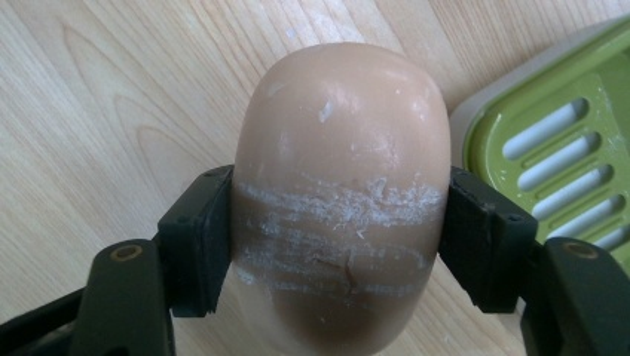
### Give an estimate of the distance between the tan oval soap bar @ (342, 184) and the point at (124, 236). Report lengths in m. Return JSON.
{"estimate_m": 0.119}

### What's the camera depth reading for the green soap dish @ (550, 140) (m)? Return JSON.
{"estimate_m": 0.142}

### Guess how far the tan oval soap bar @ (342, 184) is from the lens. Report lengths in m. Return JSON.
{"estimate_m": 0.074}

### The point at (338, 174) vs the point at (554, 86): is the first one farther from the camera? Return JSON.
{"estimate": false}

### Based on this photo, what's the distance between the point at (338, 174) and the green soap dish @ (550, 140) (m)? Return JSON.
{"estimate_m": 0.121}

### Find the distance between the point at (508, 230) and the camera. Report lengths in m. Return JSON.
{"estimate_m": 0.068}

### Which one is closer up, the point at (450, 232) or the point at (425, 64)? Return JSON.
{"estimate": "point at (450, 232)"}

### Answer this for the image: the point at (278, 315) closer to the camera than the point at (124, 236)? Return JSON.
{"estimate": true}

